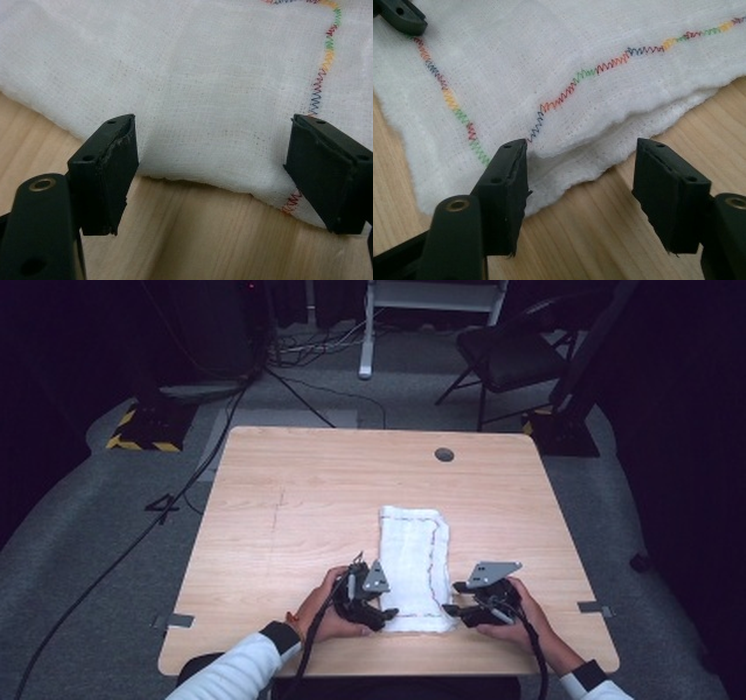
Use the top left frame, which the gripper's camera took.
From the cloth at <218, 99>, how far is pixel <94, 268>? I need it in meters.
It comes to 0.082 m.

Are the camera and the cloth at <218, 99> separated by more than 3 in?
Yes.

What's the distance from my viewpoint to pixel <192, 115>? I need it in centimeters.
10.3 cm from the camera.

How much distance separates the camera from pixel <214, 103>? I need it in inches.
About 4.1 in.

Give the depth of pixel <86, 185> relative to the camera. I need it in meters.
I'd estimate 0.068 m.

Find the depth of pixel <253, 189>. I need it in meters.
Roughly 0.101 m from the viewpoint.

